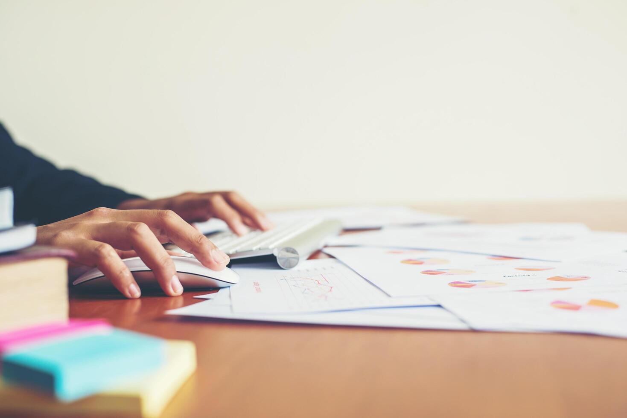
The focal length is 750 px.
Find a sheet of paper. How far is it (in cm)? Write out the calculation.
Location: (336, 317)
Opposite edges: (166, 312), (467, 327)
Apparent size = sqrt((467 - 166)^2 + (327 - 312)^2) = 301 px
Physical size: about 17.7 cm
Depth = focal length * physical size / apparent size = 750 * 17.7 / 301 = 44.1 cm
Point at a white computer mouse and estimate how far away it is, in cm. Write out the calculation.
Location: (148, 280)
Opposite edges: (72, 282), (236, 274)
Apparent size = sqrt((236 - 72)^2 + (282 - 274)^2) = 164 px
Physical size: about 11.2 cm
Depth = focal length * physical size / apparent size = 750 * 11.2 / 164 = 51.2 cm
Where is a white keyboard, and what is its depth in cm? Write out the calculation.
Location: (278, 241)
Opposite edges: (168, 249), (340, 230)
Apparent size = sqrt((340 - 168)^2 + (249 - 230)^2) = 173 px
Physical size: about 14.9 cm
Depth = focal length * physical size / apparent size = 750 * 14.9 / 173 = 64.6 cm
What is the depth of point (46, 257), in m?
0.37
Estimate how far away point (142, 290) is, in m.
0.52
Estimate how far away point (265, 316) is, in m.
0.45
